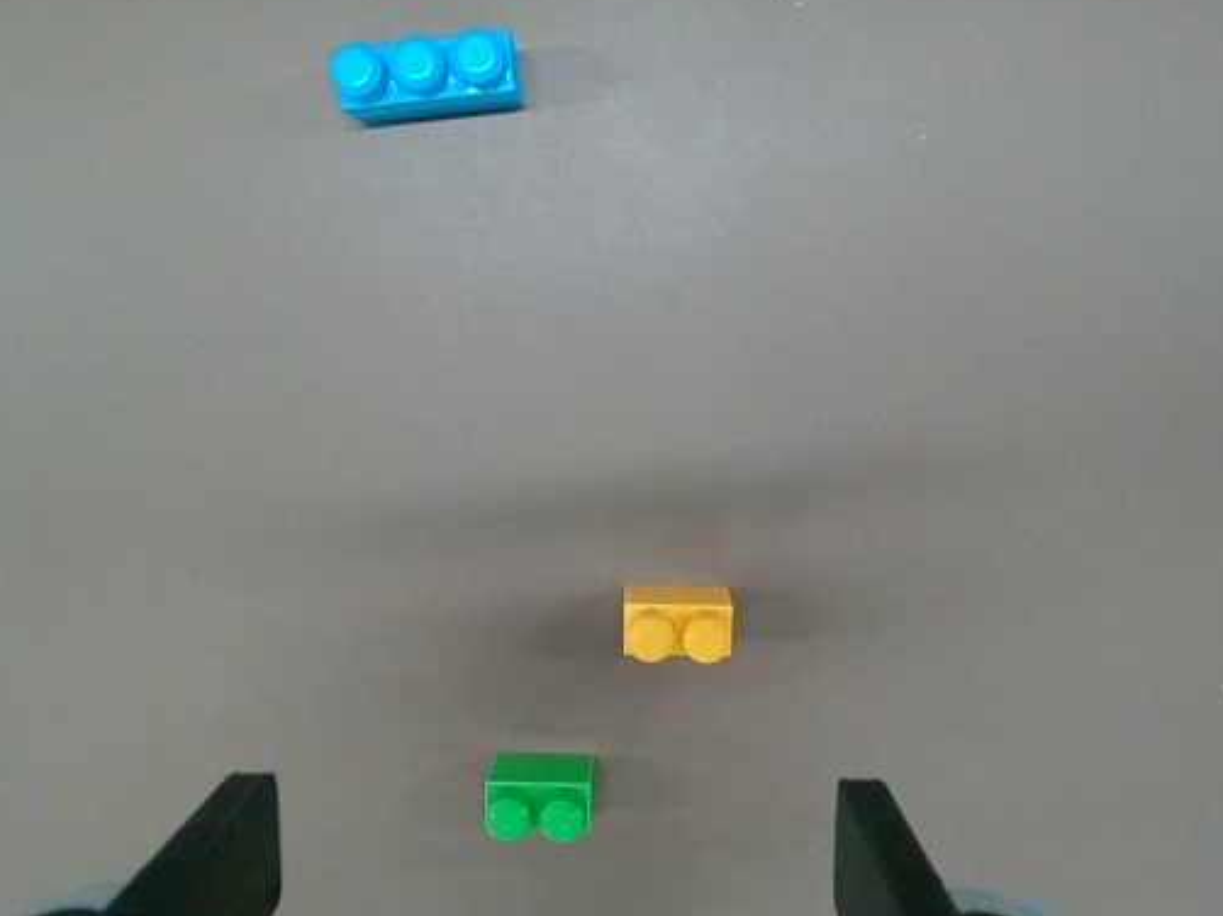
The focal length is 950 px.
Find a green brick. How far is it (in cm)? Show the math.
Position in the image: (539, 797)
Edges: (486, 797), (593, 797)
Span in the image = 593 - 486 = 107 px
Real span ≈ 6.4 cm
Distance from the camera = focal length · real span / span in the image = 950 · 6.4 / 107 = 56.8 cm
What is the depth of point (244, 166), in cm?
53.5
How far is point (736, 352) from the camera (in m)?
0.550
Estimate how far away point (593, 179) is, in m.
0.534
